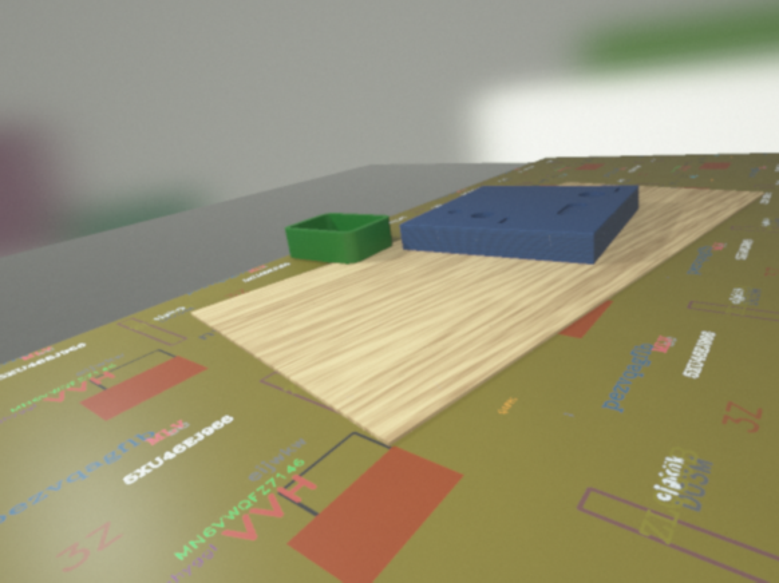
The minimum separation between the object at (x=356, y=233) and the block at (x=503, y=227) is 2.0 cm.
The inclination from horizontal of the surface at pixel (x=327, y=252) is 90 degrees.
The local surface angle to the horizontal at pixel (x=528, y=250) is 90 degrees.
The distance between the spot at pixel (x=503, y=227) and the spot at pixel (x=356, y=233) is 14.8 cm.
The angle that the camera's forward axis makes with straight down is 69 degrees.
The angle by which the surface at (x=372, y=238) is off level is 90 degrees.
